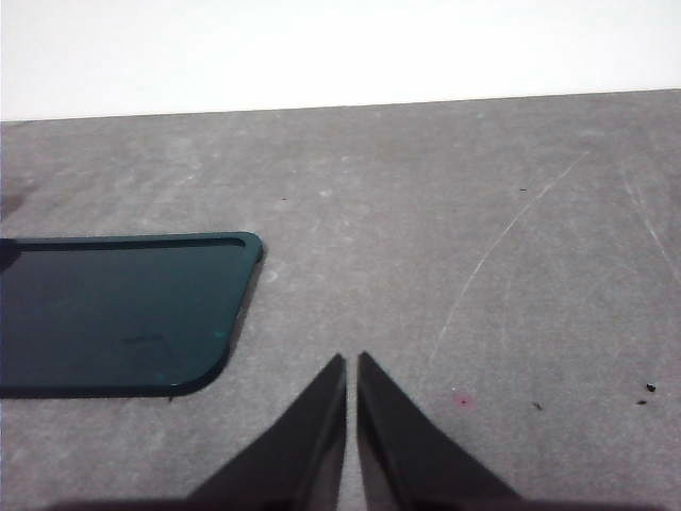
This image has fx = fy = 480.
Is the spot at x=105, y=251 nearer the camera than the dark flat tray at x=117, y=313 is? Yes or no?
no
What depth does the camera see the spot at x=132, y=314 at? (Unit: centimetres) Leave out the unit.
32.2
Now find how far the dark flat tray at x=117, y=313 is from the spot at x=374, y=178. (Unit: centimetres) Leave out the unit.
27.1
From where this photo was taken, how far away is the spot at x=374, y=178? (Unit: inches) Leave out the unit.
19.2
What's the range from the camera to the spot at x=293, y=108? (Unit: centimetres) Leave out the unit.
69.5
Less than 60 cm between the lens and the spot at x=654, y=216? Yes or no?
yes
